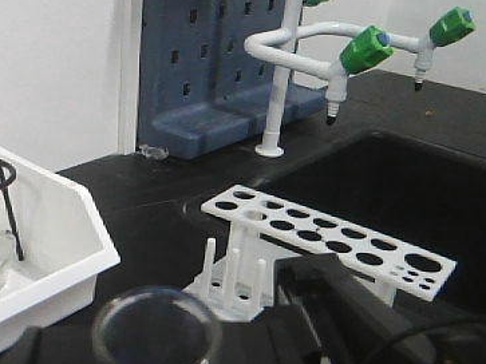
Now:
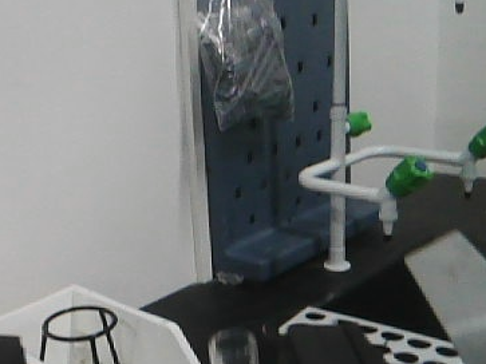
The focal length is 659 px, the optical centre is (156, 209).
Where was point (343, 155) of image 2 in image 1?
[295, 26]
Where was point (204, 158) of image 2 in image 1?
[140, 9]
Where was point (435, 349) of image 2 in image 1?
[371, 241]
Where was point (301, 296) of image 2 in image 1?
[229, 178]
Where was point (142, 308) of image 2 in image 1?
[51, 171]
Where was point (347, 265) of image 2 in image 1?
[280, 151]
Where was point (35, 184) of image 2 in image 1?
out of view
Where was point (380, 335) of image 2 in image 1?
[312, 221]
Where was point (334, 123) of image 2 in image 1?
out of view
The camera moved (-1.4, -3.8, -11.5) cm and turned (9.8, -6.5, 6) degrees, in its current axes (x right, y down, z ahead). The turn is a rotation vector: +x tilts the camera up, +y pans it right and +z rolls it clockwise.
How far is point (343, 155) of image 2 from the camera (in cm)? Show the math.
Same point in image 1: (295, 26)
Lens distortion: small
Without the rotation = (295, 26) rotated by (-9.8, 6.5, -6) degrees = (355, 122)
Disparity in y = 122 - 155 = -33 px
Pixels from centre = 122 - 209 = -87 px
Depth = (focal length * move down - pixels from centre * move ahead) / disparity = (659 * (-3.8) - (-87) * (-11.5)) / (-33) = (-2504.2 - 1000.5) / (-33) = -3504.7 / (-33) = 106.2 cm
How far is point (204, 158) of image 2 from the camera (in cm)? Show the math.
Same point in image 1: (140, 9)
Lens distortion: small
Without the rotation = (140, 9) rotated by (-9.8, 6.5, -6) degrees = (200, 126)
Disparity in y = 126 - 158 = -32 px
Pixels from centre = 126 - 209 = -83 px
Depth = (focal length * move down - pixels from centre * move ahead) / disparity = (659 * (-3.8) - (-83) * (-11.5)) / (-32) = (-2504.2 - 954.5) / (-32) = -3458.7 / (-32) = 108.1 cm
